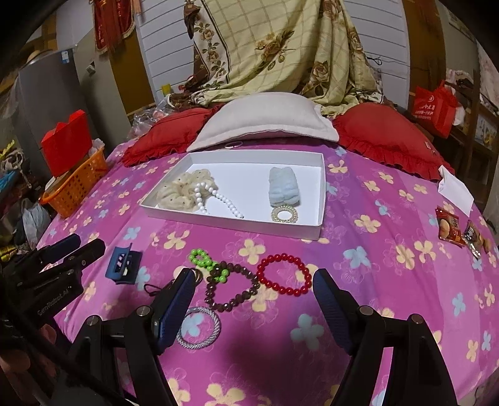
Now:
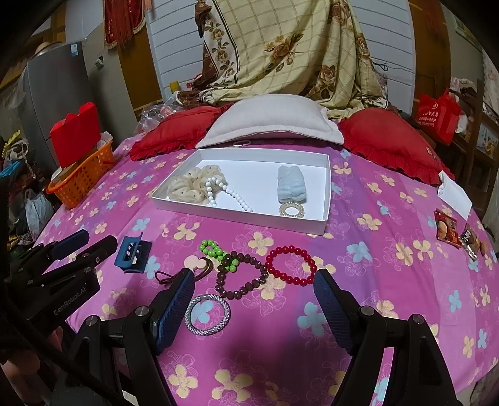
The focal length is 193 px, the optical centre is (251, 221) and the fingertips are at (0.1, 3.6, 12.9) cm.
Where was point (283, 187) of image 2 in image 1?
[274, 190]
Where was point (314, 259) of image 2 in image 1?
[308, 267]
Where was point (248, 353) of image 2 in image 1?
[240, 366]
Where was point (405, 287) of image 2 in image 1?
[407, 293]
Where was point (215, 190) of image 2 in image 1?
[204, 196]
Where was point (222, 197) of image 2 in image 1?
[212, 202]
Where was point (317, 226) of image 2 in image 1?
[311, 231]
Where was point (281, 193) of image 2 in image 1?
[273, 196]
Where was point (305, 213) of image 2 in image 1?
[299, 217]
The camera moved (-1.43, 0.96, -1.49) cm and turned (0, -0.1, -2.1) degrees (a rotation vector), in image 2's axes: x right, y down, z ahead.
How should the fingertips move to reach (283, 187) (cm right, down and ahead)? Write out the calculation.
In image 1: (274, 190)
Lens distortion: small
Corrected for the turn = (274, 190) rotated by (0, 0.1, 2.1) degrees = (275, 191)
Disparity in x = 275 - 283 = -8 px, too small to triangulate
Depth by eye ≈ 32.1 cm
Right of the camera ≈ 5.4 cm
Down from the camera ≈ -5.9 cm
From the fingertips = (right, down, depth) - fingertips = (5.4, -5.9, 32.1) - (0.1, 3.6, 12.9) = (5.3, -9.5, 19.2) cm
Would closing now pinch that exact spot? no
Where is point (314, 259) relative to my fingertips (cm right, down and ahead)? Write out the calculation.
In image 1: (308, 267)
Lens distortion: small
Corrected for the turn = (308, 267) rotated by (0, 0.1, 2.1) degrees = (307, 269)
Disparity in y = 269 - 259 = 10 px
Pixels from centre = 269 - 221 = 48 px
Depth = (focal length · move down - pixels from centre · move ahead) / disparity = (193 · 0.96 - 48 · (-1.49)) / 10 = (185.28 - (-71.52)) / 10 = 256.8 / 10 = 25.7 cm
Right of the camera ≈ 8.8 cm
Down from the camera ≈ 5.2 cm
From the fingertips = (right, down, depth) - fingertips = (8.8, 5.2, 25.7) - (0.1, 3.6, 12.9) = (8.7, 1.6, 12.8) cm
Would closing now pinch that exact spot? no
